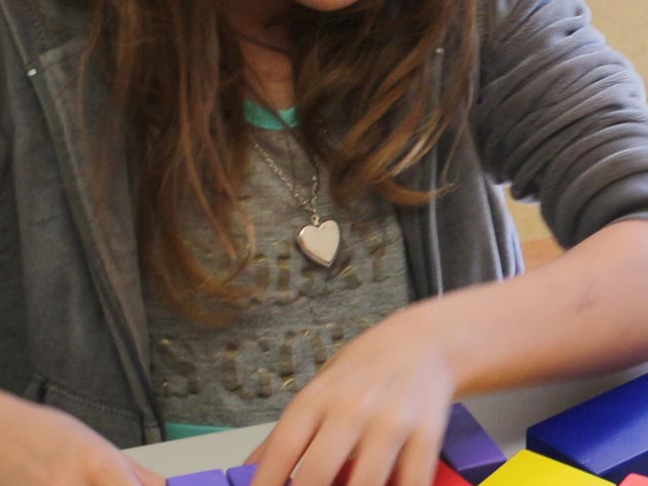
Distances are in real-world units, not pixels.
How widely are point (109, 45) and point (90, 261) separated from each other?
0.45 ft

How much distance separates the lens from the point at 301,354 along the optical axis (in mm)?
1358

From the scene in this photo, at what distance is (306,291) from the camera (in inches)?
53.7

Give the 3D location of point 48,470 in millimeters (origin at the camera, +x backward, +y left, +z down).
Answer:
(-1030, 134, 113)

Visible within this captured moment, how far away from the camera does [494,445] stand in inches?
42.7

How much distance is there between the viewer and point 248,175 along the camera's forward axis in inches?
53.1

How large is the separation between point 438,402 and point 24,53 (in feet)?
1.29

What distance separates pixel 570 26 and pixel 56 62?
1.12 ft

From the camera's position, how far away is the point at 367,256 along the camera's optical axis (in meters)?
1.38

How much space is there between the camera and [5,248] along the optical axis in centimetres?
135

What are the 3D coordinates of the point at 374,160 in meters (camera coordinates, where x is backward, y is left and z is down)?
(-1.33, -0.03, -0.05)

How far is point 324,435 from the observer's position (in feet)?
3.32

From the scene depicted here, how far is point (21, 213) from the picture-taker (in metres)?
1.32

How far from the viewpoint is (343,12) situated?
4.45 feet

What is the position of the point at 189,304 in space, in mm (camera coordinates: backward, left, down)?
(-1329, 85, 40)
